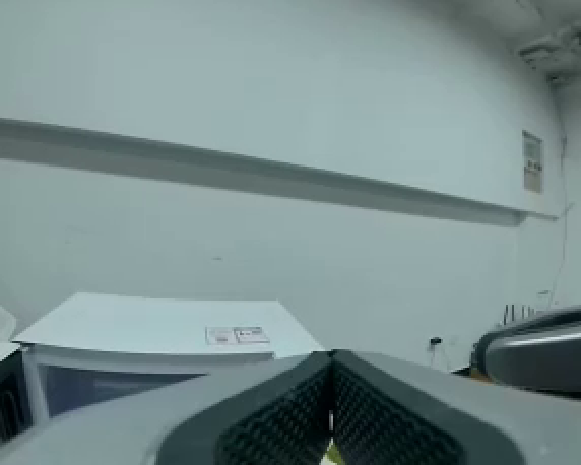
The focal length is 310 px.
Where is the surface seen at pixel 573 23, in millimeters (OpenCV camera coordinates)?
(2534, -1885, 1698)

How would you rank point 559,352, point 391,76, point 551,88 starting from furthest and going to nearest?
point 551,88 → point 391,76 → point 559,352

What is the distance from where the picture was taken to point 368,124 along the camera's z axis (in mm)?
1670

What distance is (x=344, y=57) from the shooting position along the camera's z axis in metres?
1.590

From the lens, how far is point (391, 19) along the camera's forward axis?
169.7 centimetres

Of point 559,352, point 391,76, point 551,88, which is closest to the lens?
point 559,352

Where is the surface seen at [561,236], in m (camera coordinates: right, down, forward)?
(3.074, 0.117, 2.726)

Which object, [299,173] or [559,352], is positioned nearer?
[559,352]

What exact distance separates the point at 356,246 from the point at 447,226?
2.708 ft

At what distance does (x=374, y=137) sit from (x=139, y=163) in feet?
4.160

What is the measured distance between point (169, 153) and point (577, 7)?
3602 mm

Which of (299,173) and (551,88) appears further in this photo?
(551,88)

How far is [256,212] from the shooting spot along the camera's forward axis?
160.4 centimetres

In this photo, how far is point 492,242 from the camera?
2.310 m

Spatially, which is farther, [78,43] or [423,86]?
[423,86]

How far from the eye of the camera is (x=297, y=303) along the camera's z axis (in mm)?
1712

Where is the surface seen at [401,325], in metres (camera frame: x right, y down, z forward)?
(0.742, 0.655, 1.989)

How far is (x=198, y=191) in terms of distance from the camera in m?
1.495

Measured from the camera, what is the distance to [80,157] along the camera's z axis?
1.293 metres

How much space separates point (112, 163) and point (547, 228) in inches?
150.53

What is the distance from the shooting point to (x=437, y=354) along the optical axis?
7.029 ft

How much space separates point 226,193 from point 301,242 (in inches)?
19.02

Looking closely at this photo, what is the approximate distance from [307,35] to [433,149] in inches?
43.07
